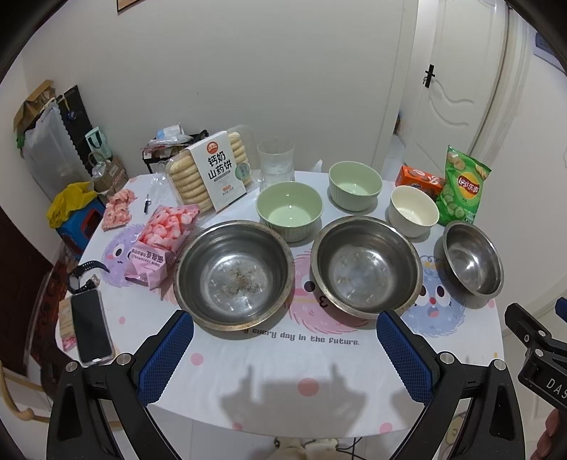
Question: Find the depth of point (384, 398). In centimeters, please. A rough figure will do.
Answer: Approximately 23cm.

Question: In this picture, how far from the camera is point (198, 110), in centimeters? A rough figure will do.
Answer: About 94cm from the camera.

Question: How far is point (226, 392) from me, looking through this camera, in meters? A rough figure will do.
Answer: 0.24m from the camera.

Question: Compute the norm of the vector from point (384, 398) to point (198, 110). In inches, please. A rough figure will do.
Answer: Estimated: 49in.

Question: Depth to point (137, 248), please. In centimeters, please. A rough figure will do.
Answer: It's roughly 33cm from the lens.

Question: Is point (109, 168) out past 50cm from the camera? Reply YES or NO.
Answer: YES.

